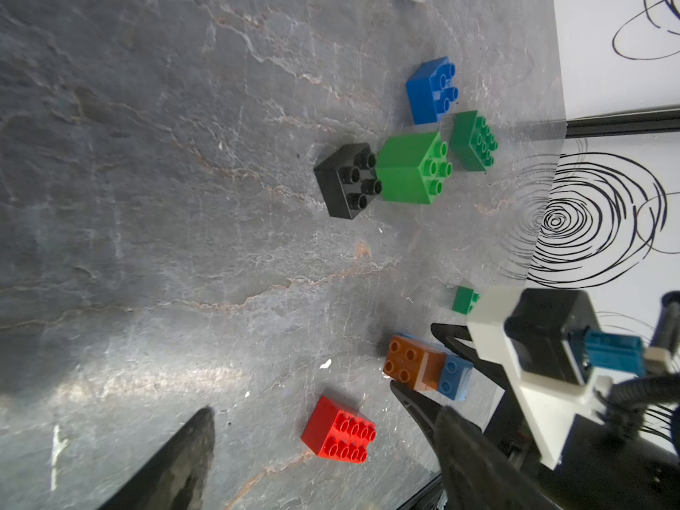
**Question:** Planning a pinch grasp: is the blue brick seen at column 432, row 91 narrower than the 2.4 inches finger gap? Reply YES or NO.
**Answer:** YES

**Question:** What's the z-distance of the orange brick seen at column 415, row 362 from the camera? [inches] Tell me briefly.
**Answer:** It's roughly 9 inches from the lens.

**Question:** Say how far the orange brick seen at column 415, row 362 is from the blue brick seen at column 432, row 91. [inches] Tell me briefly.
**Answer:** Estimated: 8 inches.

